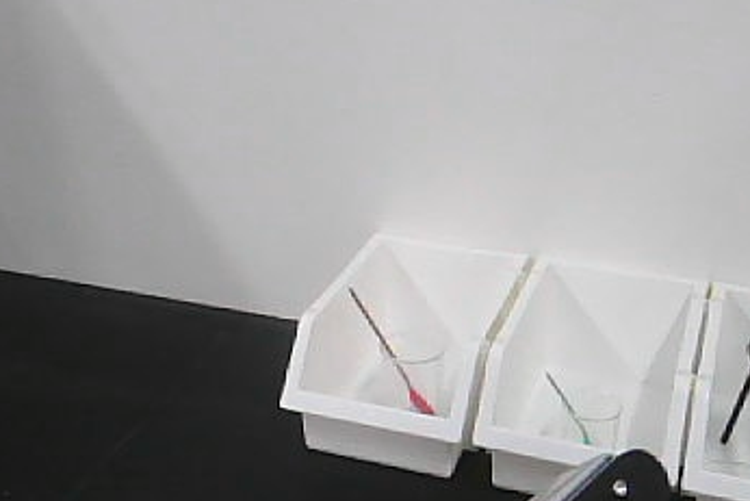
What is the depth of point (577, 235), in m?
0.976
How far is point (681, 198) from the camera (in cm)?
93.1
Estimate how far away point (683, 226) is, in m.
0.941
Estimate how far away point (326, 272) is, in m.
1.088
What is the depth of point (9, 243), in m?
1.218
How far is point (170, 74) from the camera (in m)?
1.053
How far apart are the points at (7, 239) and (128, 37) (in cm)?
30.8
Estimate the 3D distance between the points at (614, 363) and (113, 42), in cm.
58.2
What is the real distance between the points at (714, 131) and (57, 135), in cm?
66.7
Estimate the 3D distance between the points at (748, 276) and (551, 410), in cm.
21.1
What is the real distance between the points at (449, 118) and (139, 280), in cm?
40.6
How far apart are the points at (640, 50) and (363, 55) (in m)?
0.251
